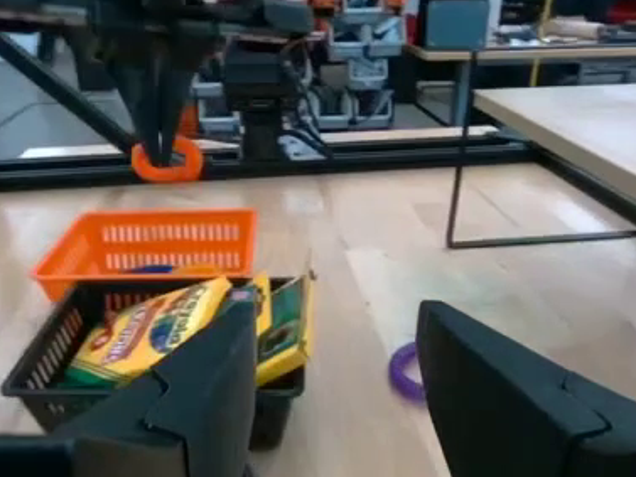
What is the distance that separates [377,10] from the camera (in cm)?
213.3

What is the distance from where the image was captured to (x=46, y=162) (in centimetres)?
69.1

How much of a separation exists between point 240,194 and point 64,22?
14.97 inches

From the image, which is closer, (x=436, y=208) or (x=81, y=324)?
(x=81, y=324)

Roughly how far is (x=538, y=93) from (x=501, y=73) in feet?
7.461

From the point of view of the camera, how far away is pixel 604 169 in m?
0.300

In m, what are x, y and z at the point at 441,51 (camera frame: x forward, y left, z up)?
(2.157, -0.479, 0.734)

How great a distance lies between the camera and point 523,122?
1.248 ft

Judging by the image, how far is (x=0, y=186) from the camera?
652 millimetres

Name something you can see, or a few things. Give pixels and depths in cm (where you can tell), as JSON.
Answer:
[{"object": "orange tray", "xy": [145, 245], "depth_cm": 46.7}, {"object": "orange rubber band", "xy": [167, 160]}]

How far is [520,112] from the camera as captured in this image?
390 mm

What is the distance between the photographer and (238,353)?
0.083 meters

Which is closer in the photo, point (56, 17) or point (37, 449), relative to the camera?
point (37, 449)

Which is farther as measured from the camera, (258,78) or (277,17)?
(258,78)

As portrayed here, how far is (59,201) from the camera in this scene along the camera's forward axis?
630 millimetres

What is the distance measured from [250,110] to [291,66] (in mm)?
75

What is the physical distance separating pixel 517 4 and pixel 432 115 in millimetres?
928

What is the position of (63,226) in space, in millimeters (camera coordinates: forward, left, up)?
(568, 274, 13)
